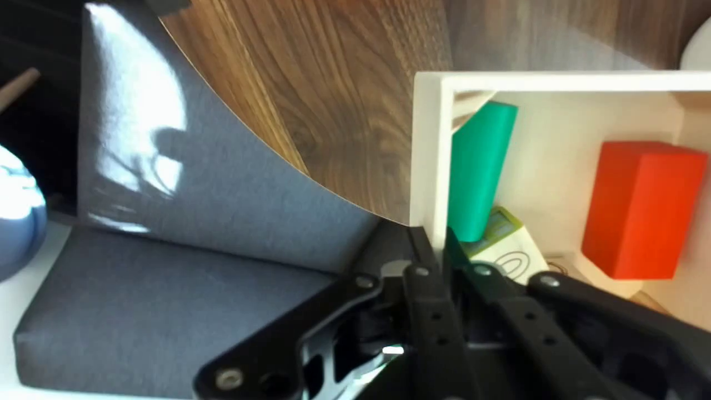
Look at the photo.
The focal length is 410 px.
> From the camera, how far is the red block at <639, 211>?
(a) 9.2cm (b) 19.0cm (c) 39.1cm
b
